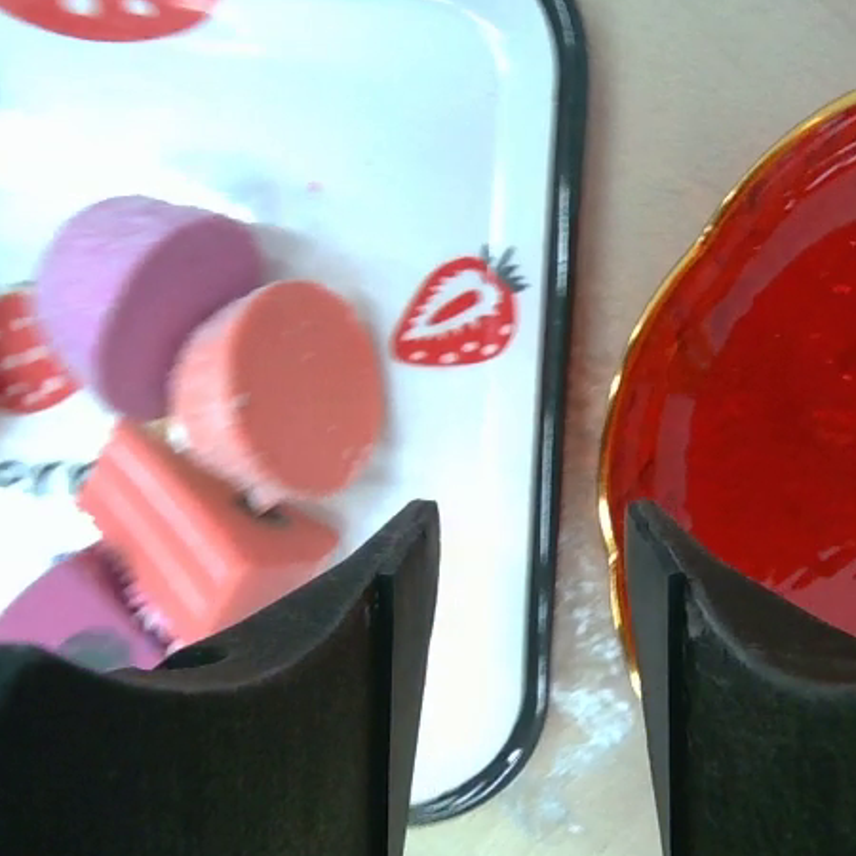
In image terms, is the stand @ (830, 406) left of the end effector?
no
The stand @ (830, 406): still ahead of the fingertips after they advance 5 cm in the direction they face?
yes
